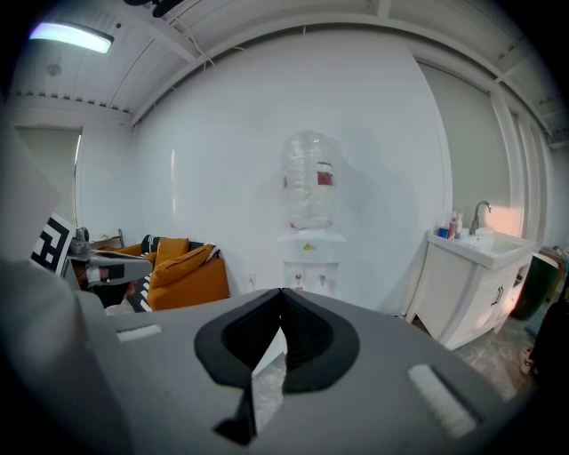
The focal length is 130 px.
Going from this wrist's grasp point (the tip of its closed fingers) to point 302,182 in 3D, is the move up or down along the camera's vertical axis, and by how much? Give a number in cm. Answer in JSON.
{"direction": "up", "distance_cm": 23.7}

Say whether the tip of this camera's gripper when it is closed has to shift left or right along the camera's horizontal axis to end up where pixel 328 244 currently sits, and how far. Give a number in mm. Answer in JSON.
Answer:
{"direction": "right", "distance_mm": 217}

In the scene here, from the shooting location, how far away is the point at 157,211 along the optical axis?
1.463 meters

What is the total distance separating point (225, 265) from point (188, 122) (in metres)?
1.624

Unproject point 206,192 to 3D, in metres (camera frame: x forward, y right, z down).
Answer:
(1.134, -0.676, -0.279)

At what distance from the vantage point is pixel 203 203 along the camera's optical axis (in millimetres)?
1164

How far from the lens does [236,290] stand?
1217mm

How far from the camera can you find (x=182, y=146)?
1.172m

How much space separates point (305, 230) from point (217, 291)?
100.9cm

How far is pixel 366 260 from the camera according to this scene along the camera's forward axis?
816 mm

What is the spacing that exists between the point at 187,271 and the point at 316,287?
863 mm

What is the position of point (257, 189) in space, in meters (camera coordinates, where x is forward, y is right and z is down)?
(0.975, -0.169, -0.245)

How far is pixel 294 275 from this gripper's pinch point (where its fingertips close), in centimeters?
56.1

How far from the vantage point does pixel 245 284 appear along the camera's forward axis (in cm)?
116.4

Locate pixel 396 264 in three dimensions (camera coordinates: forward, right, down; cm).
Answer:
(75.3, 82.9, 29.7)

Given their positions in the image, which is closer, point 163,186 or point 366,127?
point 366,127

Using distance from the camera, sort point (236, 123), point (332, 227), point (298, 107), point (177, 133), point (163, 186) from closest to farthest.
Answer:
point (332, 227) < point (298, 107) < point (236, 123) < point (177, 133) < point (163, 186)

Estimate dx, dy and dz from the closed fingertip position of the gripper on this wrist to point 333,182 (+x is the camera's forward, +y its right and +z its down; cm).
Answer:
(50.4, 26.7, -24.7)

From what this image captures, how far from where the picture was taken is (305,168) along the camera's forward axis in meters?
0.582

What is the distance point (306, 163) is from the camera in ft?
1.896

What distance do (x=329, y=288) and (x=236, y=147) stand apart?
1.170 meters

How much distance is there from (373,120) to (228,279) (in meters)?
1.788

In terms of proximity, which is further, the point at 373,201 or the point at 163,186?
the point at 163,186

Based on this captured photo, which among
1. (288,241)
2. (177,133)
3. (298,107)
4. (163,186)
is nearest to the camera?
(288,241)

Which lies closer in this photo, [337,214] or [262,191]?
[337,214]

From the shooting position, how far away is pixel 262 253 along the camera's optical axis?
1.047 metres

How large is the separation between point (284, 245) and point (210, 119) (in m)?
1.373
